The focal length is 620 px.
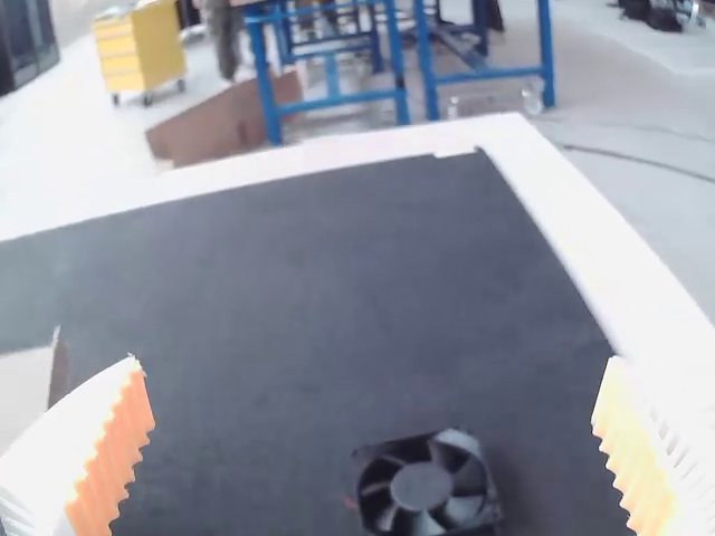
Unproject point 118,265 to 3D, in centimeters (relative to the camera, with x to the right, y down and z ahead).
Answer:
(-34.3, -2.3, 79.4)

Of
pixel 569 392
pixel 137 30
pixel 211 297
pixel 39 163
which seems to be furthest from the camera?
pixel 137 30

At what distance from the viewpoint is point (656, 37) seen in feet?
17.38

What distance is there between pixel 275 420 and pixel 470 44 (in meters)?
5.04

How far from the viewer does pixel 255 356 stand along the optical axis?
1.944 feet

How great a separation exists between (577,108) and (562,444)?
11.447ft

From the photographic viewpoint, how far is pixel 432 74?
3.23 m

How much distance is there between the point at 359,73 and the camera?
4.72 metres

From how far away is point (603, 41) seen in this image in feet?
16.84

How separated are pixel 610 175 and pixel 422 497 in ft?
8.68

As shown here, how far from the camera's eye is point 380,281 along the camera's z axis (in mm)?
670

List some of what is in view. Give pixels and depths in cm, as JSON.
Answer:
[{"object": "fan", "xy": [425, 487], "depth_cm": 39.9}]

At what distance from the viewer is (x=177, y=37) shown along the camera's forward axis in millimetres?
5056

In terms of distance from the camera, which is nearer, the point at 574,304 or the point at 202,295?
the point at 574,304

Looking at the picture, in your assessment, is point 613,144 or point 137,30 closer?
point 613,144

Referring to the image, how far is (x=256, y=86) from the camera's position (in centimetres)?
346.9

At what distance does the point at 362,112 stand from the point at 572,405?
134.10 inches

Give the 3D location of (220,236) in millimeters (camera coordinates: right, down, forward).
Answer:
(-197, -61, 815)
